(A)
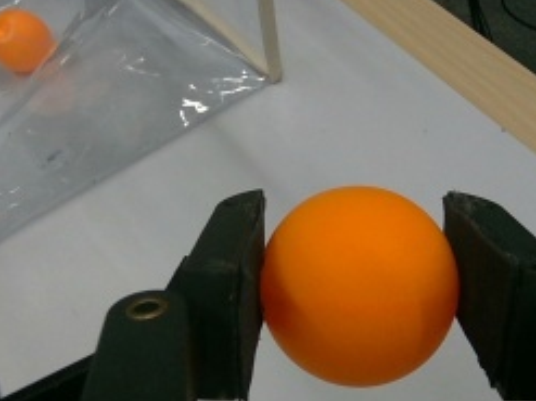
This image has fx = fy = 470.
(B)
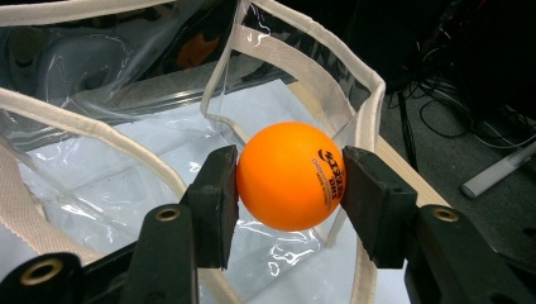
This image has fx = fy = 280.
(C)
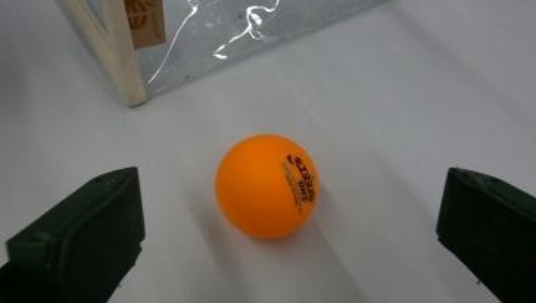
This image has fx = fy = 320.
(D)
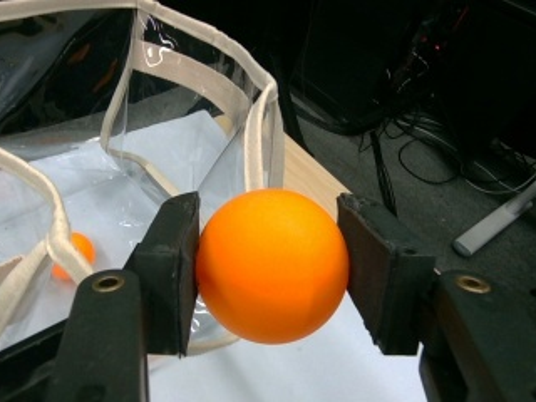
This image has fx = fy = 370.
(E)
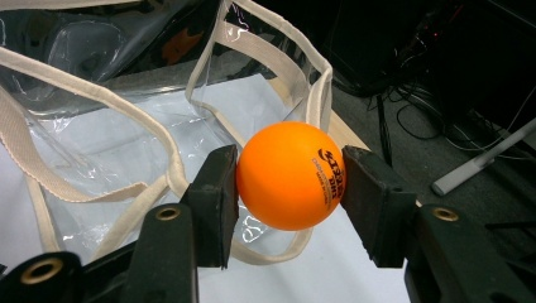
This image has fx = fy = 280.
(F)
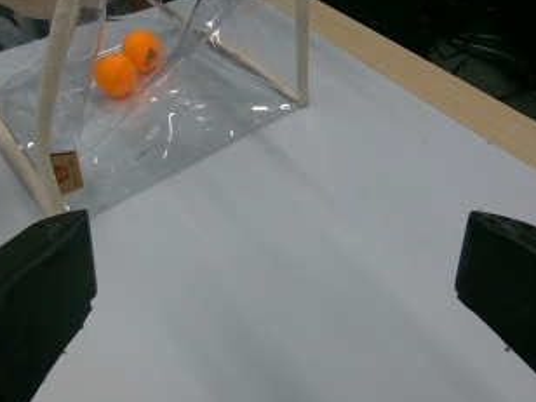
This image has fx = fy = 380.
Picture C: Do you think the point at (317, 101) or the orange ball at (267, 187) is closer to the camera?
orange ball at (267, 187)

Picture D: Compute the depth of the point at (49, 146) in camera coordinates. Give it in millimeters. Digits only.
351

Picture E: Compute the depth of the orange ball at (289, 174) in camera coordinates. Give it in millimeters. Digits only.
76

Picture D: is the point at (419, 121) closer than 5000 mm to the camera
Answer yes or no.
yes

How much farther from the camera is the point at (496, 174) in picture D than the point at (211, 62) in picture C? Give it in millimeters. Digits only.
1471

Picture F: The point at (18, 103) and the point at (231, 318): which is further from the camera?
point at (18, 103)

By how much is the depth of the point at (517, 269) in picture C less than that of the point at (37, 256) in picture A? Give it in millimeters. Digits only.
205

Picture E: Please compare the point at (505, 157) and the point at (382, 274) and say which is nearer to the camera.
point at (382, 274)

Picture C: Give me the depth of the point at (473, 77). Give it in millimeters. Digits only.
191

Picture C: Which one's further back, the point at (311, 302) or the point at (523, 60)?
point at (523, 60)

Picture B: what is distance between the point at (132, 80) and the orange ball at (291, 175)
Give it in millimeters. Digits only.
226

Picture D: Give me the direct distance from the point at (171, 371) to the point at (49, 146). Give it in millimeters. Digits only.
249

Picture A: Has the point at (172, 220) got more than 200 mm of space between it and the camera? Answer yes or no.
yes

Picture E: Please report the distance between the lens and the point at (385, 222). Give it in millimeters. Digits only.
70

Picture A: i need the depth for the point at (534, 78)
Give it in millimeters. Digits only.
390

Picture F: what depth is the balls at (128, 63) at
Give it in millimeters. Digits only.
356

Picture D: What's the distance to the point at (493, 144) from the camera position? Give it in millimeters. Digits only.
1767

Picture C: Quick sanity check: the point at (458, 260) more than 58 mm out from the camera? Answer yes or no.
yes

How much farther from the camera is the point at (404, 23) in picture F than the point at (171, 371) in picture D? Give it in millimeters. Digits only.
1271

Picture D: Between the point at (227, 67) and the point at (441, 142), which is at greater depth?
point at (441, 142)

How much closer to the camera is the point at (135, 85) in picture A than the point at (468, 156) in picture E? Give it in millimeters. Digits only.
1130

